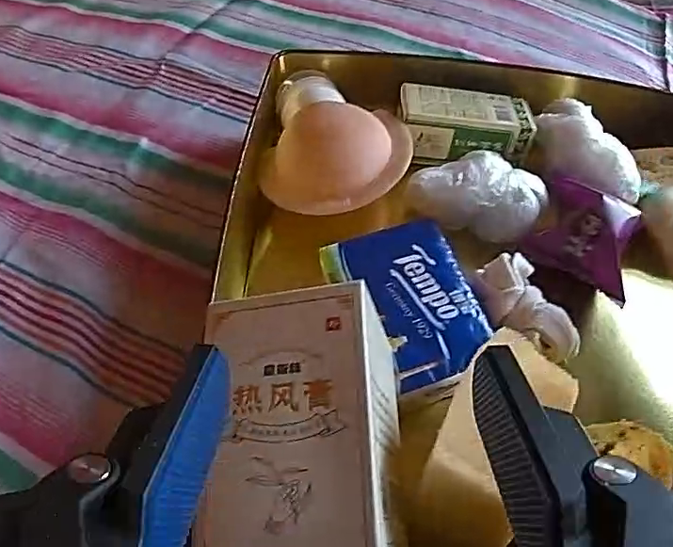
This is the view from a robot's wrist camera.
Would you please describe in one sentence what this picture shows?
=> A gripper reaches over a gold-coloured tray of assorted items, including boxes, a blue packet and white bundles, on a striped cloth.
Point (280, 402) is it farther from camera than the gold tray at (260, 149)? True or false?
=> False.
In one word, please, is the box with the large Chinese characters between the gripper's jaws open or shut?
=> Shut
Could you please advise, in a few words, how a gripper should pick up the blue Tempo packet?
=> Grip its sides gently.
